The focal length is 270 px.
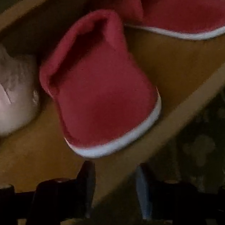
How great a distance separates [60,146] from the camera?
0.24 metres

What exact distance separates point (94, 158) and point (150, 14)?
0.659 ft

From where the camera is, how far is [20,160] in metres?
0.25

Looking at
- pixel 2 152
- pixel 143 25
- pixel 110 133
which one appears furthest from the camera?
pixel 143 25

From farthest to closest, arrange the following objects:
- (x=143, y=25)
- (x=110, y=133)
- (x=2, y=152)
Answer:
(x=143, y=25) > (x=2, y=152) > (x=110, y=133)

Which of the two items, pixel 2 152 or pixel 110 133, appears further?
pixel 2 152

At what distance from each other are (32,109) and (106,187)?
13.4 cm

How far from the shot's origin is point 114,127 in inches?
7.87

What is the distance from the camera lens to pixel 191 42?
262 millimetres

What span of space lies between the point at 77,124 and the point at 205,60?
129mm

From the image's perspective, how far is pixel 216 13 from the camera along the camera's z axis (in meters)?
0.26

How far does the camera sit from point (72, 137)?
0.690ft

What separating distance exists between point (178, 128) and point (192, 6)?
168 millimetres

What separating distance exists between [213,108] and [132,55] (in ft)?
0.77

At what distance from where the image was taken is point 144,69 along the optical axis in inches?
10.40

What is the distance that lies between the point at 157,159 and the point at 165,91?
22.4cm

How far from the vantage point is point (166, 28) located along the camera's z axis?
0.943 feet

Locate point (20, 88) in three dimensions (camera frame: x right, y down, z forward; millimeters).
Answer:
(-99, -26, 279)

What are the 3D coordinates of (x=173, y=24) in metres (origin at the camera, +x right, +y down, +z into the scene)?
(0.068, -0.098, 0.285)

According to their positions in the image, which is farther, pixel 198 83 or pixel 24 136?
pixel 24 136

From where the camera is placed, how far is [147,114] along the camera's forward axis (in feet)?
0.64

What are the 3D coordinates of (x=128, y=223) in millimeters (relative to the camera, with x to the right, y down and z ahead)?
(25, 169, 386)

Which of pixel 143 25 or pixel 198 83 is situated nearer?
pixel 198 83
